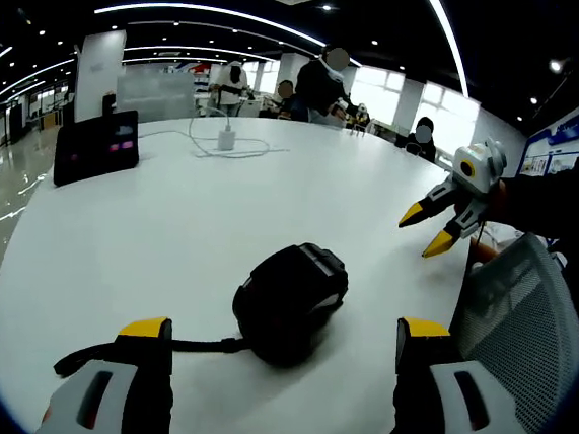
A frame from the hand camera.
What's the depth of the surface at (x=182, y=214) in this frame? Answer in a sentence.
The distance between the camera and the surface at (x=182, y=214) comes out to 290mm.
Check whether the distance from the camera to the black tape measure at pixel (x=291, y=300) is below 210mm.
Yes
Figure out whether the surface at (x=298, y=242) or the surface at (x=379, y=49) is nearer the camera. Answer in a sentence.
The nearer to the camera, of the surface at (x=379, y=49) and the surface at (x=298, y=242), is the surface at (x=298, y=242).
In this picture, how far from the camera is the surface at (x=452, y=118)? Answer in a sentence.
The distance between the camera and the surface at (x=452, y=118) comes out to 3533mm.
Which object lies further away from the lens, the surface at (x=272, y=235) or the surface at (x=350, y=370)? Answer in a sentence.
Out of the surface at (x=272, y=235) and the surface at (x=350, y=370), the one further from the camera is the surface at (x=272, y=235).
Quick check: how far is the black tape measure at pixel (x=291, y=300) from the surface at (x=452, y=118)? Reply in plain English.
Straight-line distance, the black tape measure at pixel (x=291, y=300) to the surface at (x=452, y=118): 5646mm.
